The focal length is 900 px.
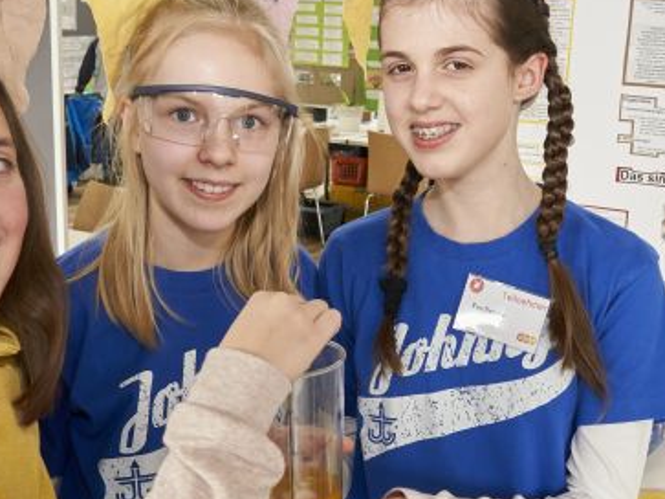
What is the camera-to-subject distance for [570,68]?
7.35 feet

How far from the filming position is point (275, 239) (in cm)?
144

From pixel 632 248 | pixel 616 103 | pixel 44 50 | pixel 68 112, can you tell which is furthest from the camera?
pixel 68 112

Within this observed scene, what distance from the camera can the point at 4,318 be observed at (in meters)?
1.08

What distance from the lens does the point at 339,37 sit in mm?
9879

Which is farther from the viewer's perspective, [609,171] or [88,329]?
[609,171]

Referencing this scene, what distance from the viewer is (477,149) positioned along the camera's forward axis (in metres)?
1.18

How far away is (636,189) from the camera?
2.18m

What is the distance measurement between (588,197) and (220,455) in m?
1.67

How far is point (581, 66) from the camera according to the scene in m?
2.22

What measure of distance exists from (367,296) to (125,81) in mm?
541

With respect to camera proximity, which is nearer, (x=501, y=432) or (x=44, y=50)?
(x=501, y=432)

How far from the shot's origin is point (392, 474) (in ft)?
4.21

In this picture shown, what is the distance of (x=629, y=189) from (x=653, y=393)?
1.13m

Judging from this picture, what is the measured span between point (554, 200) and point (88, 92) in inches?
287

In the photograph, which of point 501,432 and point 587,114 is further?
point 587,114

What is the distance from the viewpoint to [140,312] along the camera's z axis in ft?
4.33

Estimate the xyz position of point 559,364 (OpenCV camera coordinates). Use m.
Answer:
(0.31, 0.16, 1.19)

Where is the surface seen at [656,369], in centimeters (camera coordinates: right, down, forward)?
(43, 16, 117)

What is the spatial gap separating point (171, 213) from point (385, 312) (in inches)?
14.7

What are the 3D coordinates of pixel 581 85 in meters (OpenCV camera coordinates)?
(0.63, -0.42, 2.23)

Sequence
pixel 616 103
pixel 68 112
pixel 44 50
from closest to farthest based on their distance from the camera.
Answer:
pixel 616 103
pixel 44 50
pixel 68 112

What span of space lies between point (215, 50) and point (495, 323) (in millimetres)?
583
